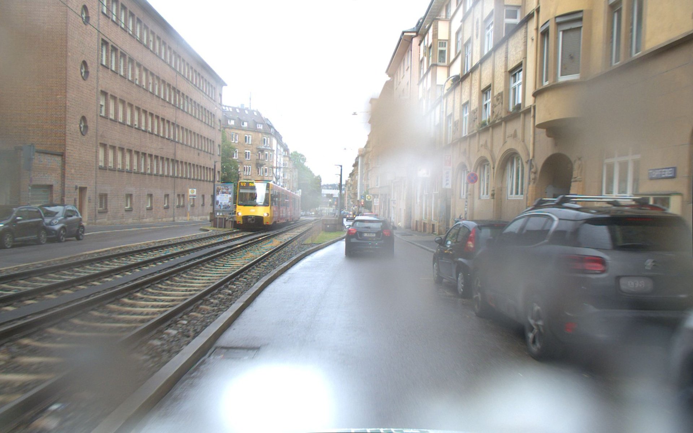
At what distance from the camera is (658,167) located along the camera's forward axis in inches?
496

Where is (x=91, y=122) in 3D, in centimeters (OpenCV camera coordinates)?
(-1693, -557, 3778)

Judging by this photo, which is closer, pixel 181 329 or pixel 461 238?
pixel 181 329

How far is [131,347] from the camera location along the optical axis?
6538 mm

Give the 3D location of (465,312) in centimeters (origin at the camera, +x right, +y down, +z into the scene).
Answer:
(182, 153, 937)

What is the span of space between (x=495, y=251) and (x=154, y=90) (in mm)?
47736

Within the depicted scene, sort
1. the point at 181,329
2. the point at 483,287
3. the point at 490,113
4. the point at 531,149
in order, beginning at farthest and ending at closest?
the point at 490,113 → the point at 531,149 → the point at 483,287 → the point at 181,329

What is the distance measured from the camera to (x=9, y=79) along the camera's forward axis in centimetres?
3437

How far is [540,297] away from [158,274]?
1019 cm

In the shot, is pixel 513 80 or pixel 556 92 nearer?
pixel 556 92

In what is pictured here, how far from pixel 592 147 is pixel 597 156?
1.40ft

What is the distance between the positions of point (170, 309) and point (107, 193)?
34.5 meters

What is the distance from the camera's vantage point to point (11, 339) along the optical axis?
6.72 metres

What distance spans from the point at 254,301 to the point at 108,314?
2293 mm

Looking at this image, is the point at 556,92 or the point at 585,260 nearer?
the point at 585,260

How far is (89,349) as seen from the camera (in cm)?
680

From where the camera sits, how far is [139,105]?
1847 inches

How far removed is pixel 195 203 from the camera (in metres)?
66.5

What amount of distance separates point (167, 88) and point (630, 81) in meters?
47.7

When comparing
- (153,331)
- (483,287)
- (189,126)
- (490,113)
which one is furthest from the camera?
(189,126)

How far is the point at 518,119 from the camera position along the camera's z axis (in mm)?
22386

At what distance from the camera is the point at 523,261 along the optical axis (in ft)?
23.7

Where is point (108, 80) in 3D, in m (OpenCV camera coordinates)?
(-16.93, -8.80, 40.50)
